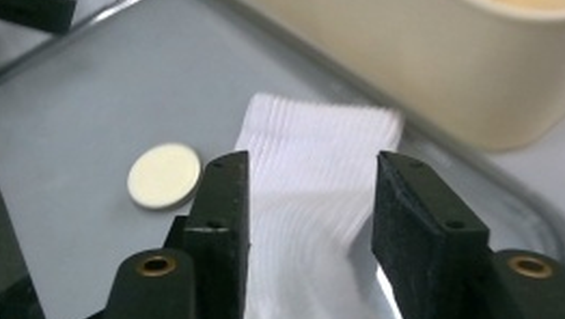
**Determine the additional camera distance of the disc at pixel (164, 173) over the sock at pixel (307, 225). I need it in centimeters. Return JSON.**
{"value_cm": 3.6}

**Which is closer to the camera if you compare the surface at (117, 44) and the organizer at pixel (466, 20)? Return JSON.**
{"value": "organizer at pixel (466, 20)"}

**How far is the surface at (453, 169) from me, looking through this camera? I need it in centimeters. Return JSON.**
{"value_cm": 19.8}

**Now find how far the sock at pixel (307, 225) is from the organizer at pixel (466, 20). I need it in centimeters. Return JSON.**
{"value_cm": 9.1}

**Please determine how far apart the surface at (98, 121) and the disc at pixel (164, 173) are. I need it in centimeters. Return JSON.**
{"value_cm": 6.3}

